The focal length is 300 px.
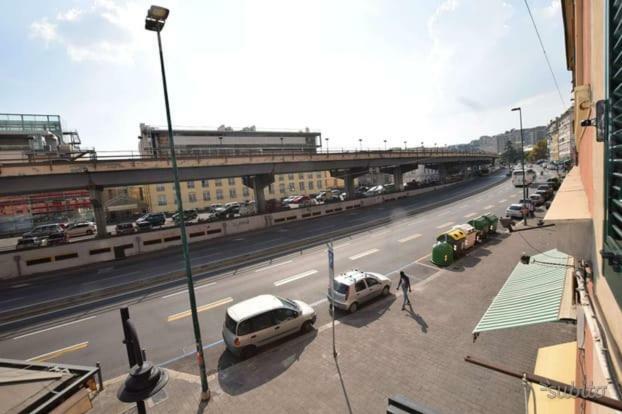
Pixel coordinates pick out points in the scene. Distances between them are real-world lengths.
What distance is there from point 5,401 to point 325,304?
463 inches

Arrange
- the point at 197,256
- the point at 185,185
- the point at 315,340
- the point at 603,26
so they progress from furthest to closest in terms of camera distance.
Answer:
the point at 185,185 > the point at 197,256 > the point at 315,340 > the point at 603,26

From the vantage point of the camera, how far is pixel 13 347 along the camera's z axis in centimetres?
1263

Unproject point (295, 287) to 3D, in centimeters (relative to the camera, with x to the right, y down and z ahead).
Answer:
(-86, 448, 1675)

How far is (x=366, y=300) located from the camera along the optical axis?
14352mm

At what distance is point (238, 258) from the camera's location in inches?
904

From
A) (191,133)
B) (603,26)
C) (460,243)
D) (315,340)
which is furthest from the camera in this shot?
(191,133)

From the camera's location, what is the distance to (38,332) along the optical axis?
45.4 ft

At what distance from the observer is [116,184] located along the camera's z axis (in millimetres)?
26812

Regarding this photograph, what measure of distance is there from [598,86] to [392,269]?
1665 cm

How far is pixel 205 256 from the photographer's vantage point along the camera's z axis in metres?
24.6

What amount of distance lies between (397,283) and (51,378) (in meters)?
14.9

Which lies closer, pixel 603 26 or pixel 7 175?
pixel 603 26

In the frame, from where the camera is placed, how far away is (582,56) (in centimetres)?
635

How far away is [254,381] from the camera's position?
31.3 feet

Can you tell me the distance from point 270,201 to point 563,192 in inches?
1557

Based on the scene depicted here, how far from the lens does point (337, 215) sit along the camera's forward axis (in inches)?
1612

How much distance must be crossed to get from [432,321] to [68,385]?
38.1 feet

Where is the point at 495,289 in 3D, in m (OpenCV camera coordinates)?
(9.02, 4.03, 14.73)

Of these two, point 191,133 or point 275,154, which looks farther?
point 191,133

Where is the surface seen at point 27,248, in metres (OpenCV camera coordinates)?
(-22.80, 3.34, 24.22)

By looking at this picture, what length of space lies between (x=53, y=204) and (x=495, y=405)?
7300 cm

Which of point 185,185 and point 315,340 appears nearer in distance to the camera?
point 315,340
